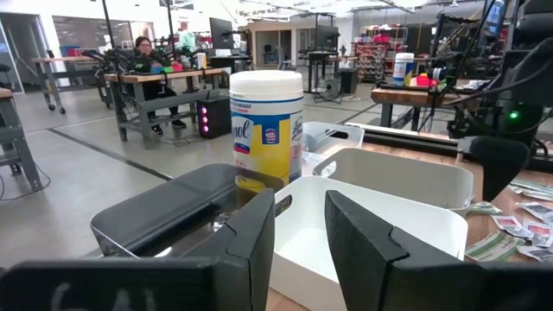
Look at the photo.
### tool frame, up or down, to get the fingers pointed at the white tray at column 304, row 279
Go down.

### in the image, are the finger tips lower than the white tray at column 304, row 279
No.

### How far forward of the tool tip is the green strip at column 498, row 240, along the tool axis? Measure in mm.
216 mm from the fingertips.

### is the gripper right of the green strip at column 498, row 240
No

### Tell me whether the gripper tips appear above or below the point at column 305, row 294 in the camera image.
In the camera image, the gripper tips are above the point at column 305, row 294.

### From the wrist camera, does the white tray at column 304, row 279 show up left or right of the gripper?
I'm going with right.

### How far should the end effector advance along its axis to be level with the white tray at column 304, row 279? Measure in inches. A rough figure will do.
4 in more.

